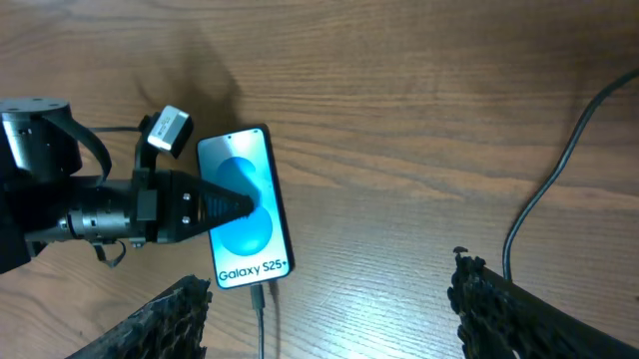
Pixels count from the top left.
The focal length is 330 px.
What depth does the camera see pixel x=530, y=248 at in cm? Tell me briefly. Answer: The camera depth at pixel x=530, y=248 is 24.1 centimetres.
Pixel x=240, y=227 — depth in cm? Tell me briefly. Answer: The camera depth at pixel x=240, y=227 is 33.5 centimetres.
I'm trying to figure out how much farther back pixel x=352, y=216 is than pixel x=554, y=166. Any idea in cm? Use a full sentence. Answer: Along the viewing axis, pixel x=352, y=216 lies beyond pixel x=554, y=166 by 6.3 centimetres.
Which is nearer to us in this shot, pixel x=161, y=258 or pixel x=322, y=206? Use a full sentence. Answer: Of pixel x=161, y=258 and pixel x=322, y=206, the lower depth value goes to pixel x=322, y=206.
how far pixel x=530, y=248 from pixel x=161, y=258
(Unit: cm) Tell me briefly. Answer: Going straight from pixel x=530, y=248 to pixel x=161, y=258 covers 39.4 centimetres.
Where along the depth axis is pixel x=514, y=159, counting from the camera in cm? Tell me briefly. Answer: The camera depth at pixel x=514, y=159 is 25.0 centimetres.
